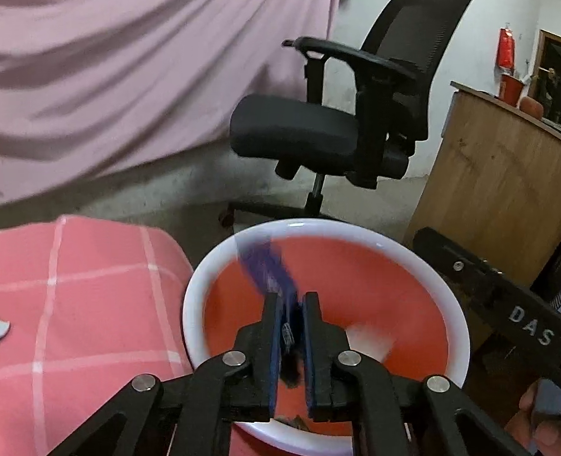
Q1. distance camera the surface at (464, 191)
Measure in m. A rough figure will do.
A1. The depth is 0.60 m.

Q2. Guess how far the surface at (75, 150) is from the lens. Measure in m. A rough figure will do.
A2. 0.76 m, roughly.

Q3. Can you tell how far the surface at (363, 169) is from the camera? Measure in m. A rough figure will do.
A3. 0.57 m or so.

Q4. Give me the depth of the surface at (339, 135). Measure in m. A rough figure will do.
A4. 0.60 m or so.

Q5. Distance, the surface at (339, 135) to the surface at (72, 173)? Measure in m. A rough figure will do.
A5. I get 0.85 m.

Q6. Depth reading at the surface at (436, 129)? Measure in m. A rough figure will do.
A6. I'd estimate 1.74 m.

Q7. Estimate the distance between the camera and the surface at (345, 181). Measure in m. A rough figure will do.
A7. Somewhere near 1.61 m.

Q8. Tell me how far it is between the surface at (363, 169) and the surface at (436, 129). Measure in m. A rough figure will do.
A8. Straight line: 1.60 m.

